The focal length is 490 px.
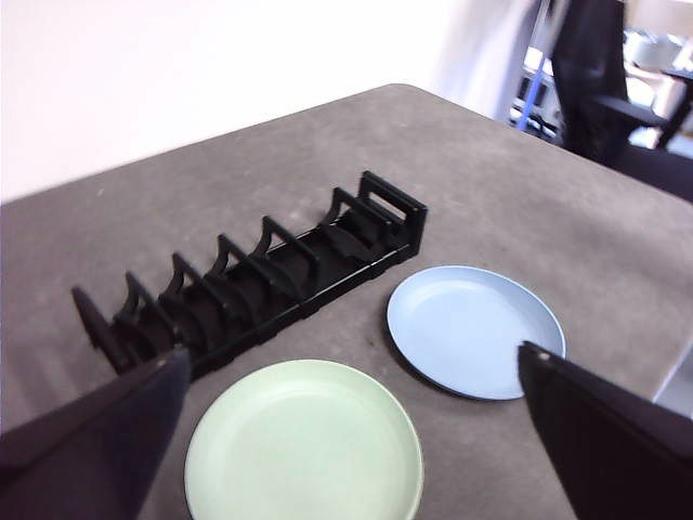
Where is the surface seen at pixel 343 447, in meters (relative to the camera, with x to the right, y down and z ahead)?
(-0.011, 0.173, 0.455)

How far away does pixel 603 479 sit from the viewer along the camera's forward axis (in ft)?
0.318

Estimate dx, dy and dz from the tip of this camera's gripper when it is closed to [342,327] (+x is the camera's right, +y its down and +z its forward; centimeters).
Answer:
(-1.5, 5.1, 44.1)

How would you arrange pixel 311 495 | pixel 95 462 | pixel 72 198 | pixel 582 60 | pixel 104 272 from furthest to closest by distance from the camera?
pixel 582 60 > pixel 72 198 > pixel 104 272 > pixel 311 495 > pixel 95 462

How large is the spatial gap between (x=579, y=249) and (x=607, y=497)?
692 mm

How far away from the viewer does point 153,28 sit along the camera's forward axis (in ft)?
2.411

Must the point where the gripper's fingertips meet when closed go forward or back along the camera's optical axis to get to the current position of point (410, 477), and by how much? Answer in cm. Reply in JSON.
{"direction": "forward", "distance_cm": 29.2}

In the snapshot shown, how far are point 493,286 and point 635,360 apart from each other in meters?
0.178

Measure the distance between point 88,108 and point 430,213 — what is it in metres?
0.533

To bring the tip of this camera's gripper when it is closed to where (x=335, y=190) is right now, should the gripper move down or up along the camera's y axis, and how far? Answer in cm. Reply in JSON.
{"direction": "up", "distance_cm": 12.3}

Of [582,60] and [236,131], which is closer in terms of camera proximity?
[236,131]

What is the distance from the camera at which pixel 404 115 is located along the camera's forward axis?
104.2 cm

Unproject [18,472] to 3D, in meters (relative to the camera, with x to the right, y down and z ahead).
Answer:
(-0.050, 0.032, 0.073)

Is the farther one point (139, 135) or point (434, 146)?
point (434, 146)

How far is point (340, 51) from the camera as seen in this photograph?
1025 millimetres

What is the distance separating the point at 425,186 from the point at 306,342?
0.392 m

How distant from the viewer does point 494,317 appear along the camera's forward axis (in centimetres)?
60.2

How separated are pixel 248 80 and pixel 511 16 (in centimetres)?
91.4

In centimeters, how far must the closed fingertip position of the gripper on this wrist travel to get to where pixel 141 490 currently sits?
5.8

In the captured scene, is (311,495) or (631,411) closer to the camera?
(631,411)

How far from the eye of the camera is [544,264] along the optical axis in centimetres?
69.3

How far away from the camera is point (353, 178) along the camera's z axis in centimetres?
83.2

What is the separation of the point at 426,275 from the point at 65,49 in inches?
22.47

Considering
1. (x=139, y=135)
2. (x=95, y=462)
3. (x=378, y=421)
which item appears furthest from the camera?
(x=139, y=135)

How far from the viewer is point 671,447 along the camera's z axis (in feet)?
0.262

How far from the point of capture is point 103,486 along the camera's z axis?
0.307 ft

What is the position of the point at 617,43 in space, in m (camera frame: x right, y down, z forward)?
(0.857, -0.709, 1.612)
